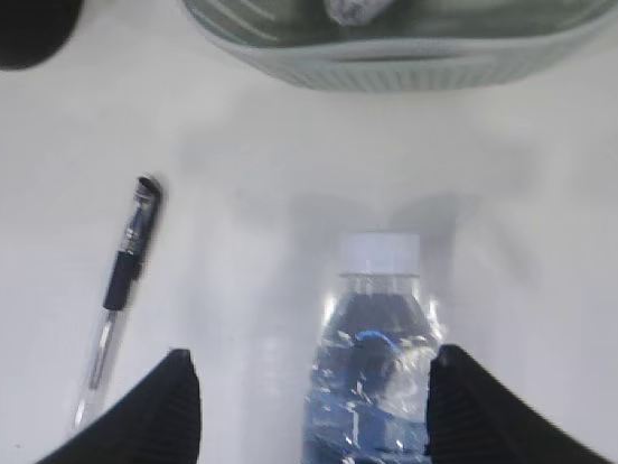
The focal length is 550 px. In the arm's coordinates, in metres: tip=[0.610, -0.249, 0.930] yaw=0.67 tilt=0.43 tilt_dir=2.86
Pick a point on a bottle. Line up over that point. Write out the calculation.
Bottle: pixel (375, 370)
Where the gripper would land: (368, 294)
Offset right in the picture: about 0.003 m
Offset up in the picture: about -0.028 m
Picture right, in the arm's axes = (cos(yaw), sin(yaw)) = (cos(0.67), sin(0.67)) = (0.784, 0.621)
Picture up, in the arm's axes = (-sin(yaw), cos(yaw)) = (-0.621, 0.784)
Move = offset right * picture right + offset up * picture up = 0.003 * (0.784, 0.621) + (-0.028) * (-0.621, 0.784) = (0.020, -0.020) m
New position = tip + move = (0.610, -0.249) + (0.020, -0.020) = (0.630, -0.269) m
Distance to move = sqrt(0.020^2 + (-0.020)^2) = 0.028 m
Lined up before moving (within 0.02 m)? 0.028 >= 0.02, so no
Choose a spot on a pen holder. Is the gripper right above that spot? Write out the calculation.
Pen holder: pixel (11, 28)
Where the gripper would land: (368, 294)
Offset right in the picture: about -0.175 m
Offset up in the picture: about 0.119 m
Picture right, in the arm's axes = (cos(yaw), sin(yaw)) = (cos(0.67), sin(0.67)) = (0.784, 0.621)
Picture up, in the arm's axes = (-sin(yaw), cos(yaw)) = (-0.621, 0.784)
Move = offset right * picture right + offset up * picture up = -0.175 * (0.784, 0.621) + 0.119 * (-0.621, 0.784) = (-0.211, -0.015) m
New position = tip + move = (0.610, -0.249) + (-0.211, -0.015) = (0.399, -0.264) m
Distance to move = sqrt((-0.211)^2 + (-0.015)^2) = 0.212 m
Lined up (within 0.02 m)? 0.212 >= 0.02, so no
